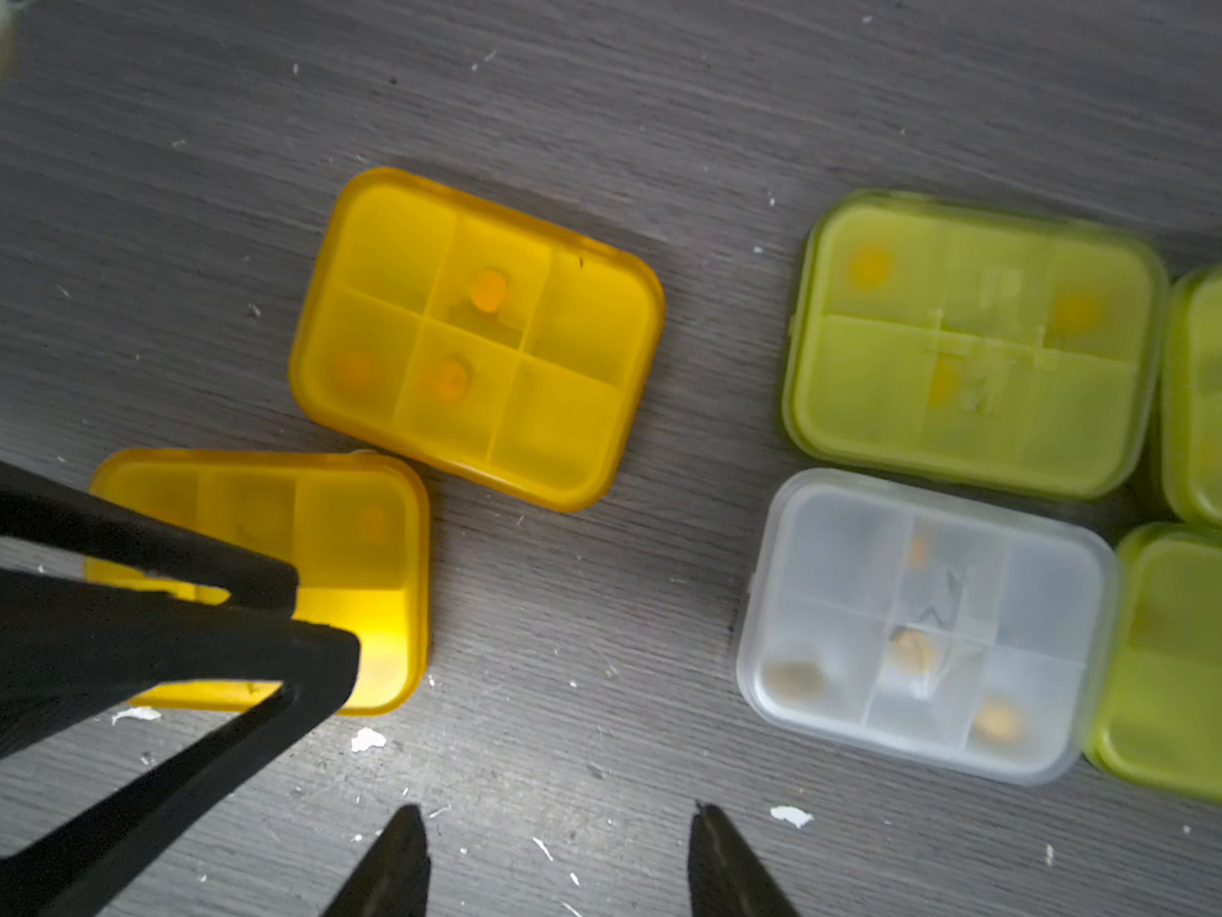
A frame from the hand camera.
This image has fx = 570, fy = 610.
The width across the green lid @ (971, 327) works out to 0.094 m.
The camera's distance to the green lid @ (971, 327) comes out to 0.149 m.
